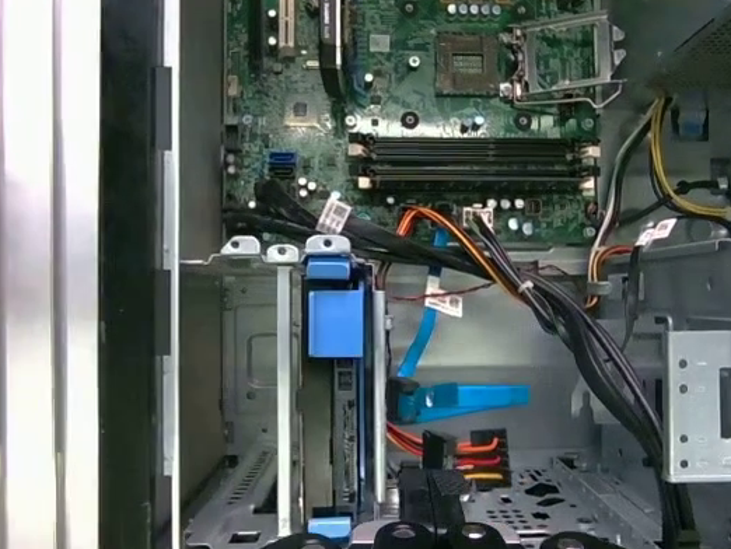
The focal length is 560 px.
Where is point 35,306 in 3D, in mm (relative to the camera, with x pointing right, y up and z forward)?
(-222, -21, 382)

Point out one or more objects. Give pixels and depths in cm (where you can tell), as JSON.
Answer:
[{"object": "black plug", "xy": [437, 446], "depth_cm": 19.6}, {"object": "disk", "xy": [345, 425], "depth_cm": 22.3}, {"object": "flat blue cable", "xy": [465, 397]}, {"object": "motherboard", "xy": [468, 67], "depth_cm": 36.5}]

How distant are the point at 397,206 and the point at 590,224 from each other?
0.129 meters

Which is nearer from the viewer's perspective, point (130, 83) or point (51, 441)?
point (130, 83)

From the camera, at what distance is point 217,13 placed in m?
0.352

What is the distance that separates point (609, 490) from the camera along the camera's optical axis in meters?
0.316

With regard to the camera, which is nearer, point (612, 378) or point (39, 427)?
point (612, 378)

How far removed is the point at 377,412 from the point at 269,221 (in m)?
0.131

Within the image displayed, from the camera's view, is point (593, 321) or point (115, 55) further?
point (593, 321)

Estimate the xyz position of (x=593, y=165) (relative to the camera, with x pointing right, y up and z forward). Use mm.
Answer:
(145, 69, 347)

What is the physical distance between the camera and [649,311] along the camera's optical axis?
297 mm

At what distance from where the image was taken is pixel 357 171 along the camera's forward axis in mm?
345

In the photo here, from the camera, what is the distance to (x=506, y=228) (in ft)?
1.182

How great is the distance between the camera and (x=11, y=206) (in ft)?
1.258

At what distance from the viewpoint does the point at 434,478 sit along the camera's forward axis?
156mm

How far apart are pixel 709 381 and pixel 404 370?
0.490 ft

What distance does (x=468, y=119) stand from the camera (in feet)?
1.167

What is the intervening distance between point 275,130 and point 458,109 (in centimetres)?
12.1
